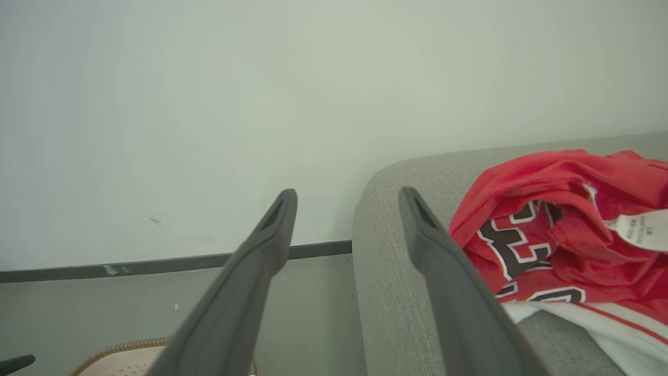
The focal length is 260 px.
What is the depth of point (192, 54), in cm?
40.2
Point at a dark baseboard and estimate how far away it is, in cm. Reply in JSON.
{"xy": [330, 248], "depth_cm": 67.2}
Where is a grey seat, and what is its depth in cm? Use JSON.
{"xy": [402, 349], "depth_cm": 21.1}
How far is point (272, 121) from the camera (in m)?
0.472
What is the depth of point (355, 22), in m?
0.389
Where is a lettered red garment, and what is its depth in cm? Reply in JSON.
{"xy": [546, 252], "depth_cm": 17.0}
